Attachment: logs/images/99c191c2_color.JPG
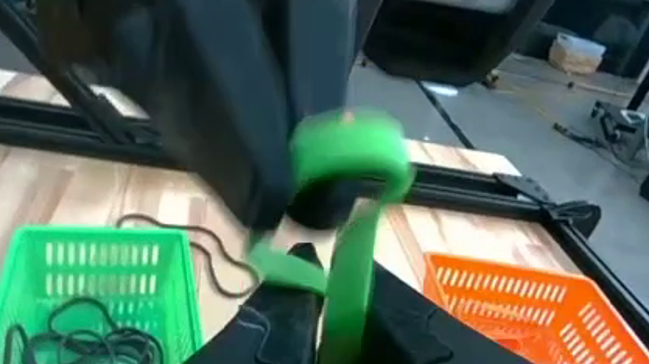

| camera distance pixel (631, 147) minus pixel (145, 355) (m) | 3.4 |
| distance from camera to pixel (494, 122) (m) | 3.7 |
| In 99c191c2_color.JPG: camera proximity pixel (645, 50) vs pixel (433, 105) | pixel (433, 105) |
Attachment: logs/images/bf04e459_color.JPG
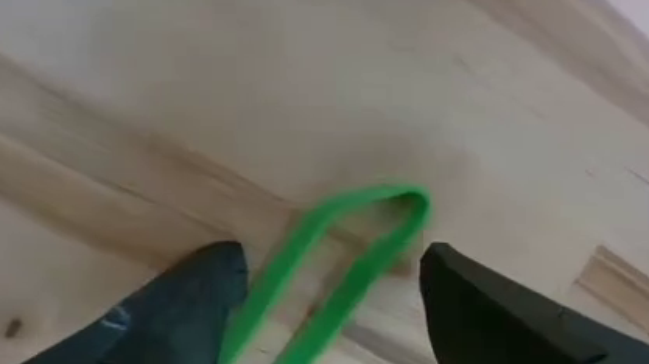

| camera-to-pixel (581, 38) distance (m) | 0.1 |
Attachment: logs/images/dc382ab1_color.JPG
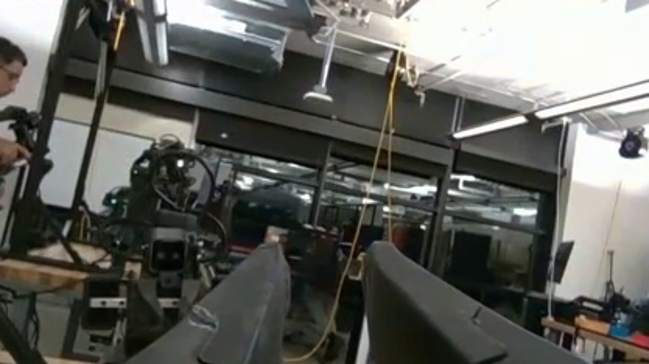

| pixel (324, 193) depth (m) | 4.6 |
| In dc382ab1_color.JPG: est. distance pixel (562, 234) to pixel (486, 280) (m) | 0.8 |
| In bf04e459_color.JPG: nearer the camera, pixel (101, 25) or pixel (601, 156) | pixel (101, 25) |
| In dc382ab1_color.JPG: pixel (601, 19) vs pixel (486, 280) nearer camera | pixel (601, 19) |
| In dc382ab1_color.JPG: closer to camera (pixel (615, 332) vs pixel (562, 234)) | pixel (615, 332) |
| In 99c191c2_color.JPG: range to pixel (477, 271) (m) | 0.4 |
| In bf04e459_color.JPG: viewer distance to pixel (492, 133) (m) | 0.1 |
